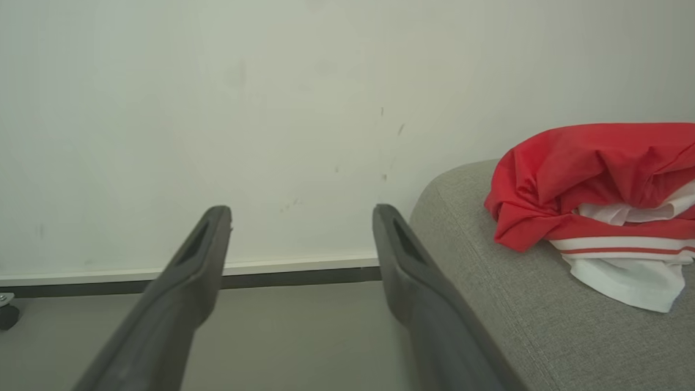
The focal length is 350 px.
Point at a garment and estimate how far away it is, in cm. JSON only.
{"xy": [631, 191], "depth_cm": 26.0}
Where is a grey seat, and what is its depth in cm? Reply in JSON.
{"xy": [638, 375], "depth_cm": 21.9}
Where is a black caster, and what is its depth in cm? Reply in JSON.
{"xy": [2, 316], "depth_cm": 76.8}
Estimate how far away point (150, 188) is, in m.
0.719
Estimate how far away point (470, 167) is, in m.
0.505
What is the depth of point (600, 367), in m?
0.233
